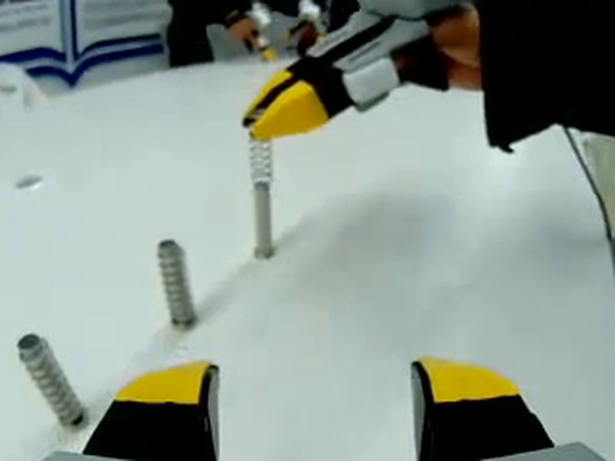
- Less than 48 cm from the camera: is that where point column 178, row 270 is?
- yes
- Which is at less depth: point column 463, row 43 or point column 566, row 238? Use a full sentence.
- Between point column 463, row 43 and point column 566, row 238, the one that comes first in depth is point column 463, row 43.
- Guess how far point column 568, row 339 is from the lens. Use a full sentence.
- Point column 568, row 339 has a depth from the camera of 22 cm.
- Would you say point column 318, row 261 sits under 10 cm away from the camera?
- no
- Need depth of point column 212, row 245 from the camera. Use a full sentence.
- Along the camera's viewing axis, point column 212, row 245 is 32 cm out.
